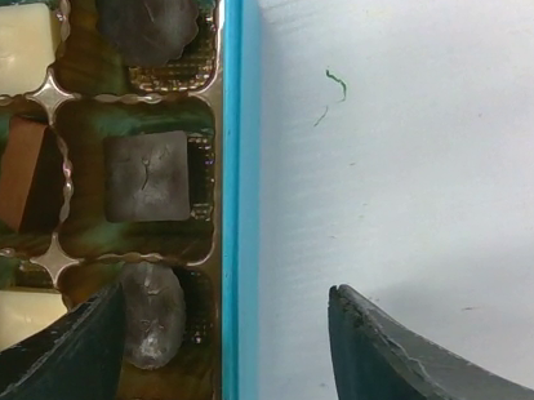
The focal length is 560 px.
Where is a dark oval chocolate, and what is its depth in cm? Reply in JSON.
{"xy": [152, 312], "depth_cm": 16.7}
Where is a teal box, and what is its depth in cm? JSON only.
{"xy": [239, 115], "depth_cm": 13.2}
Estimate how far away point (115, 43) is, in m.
0.16
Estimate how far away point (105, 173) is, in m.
0.17
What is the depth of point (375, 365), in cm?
10.0
